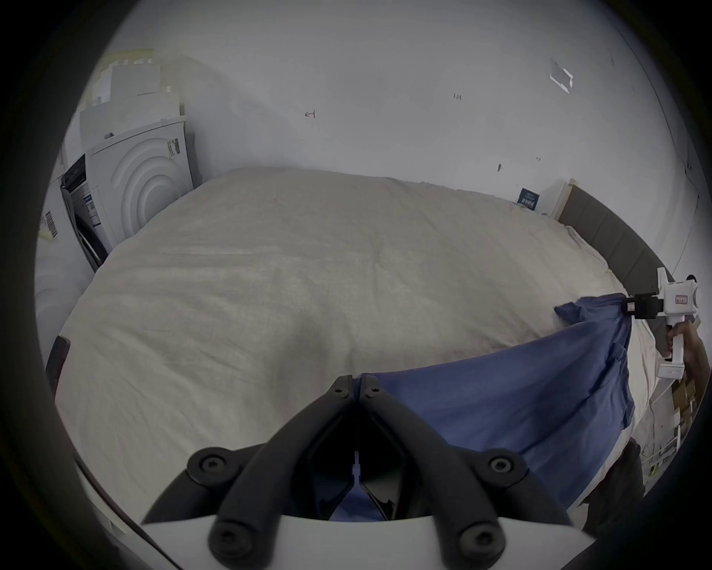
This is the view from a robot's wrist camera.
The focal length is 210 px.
Find the distance between pixel (304, 429) and the camera. Report lengths in centimetres. Tell me briefly. Answer: Close to 6.2 cm.
depth of pixel (263, 189)
Report lengths in centimetres. Tell me briefly. Answer: About 59.6 cm.
Camera-to-pixel (273, 323) range? Report lengths in centimetres. Answer in a sentence. Answer: Its depth is about 25.7 cm.
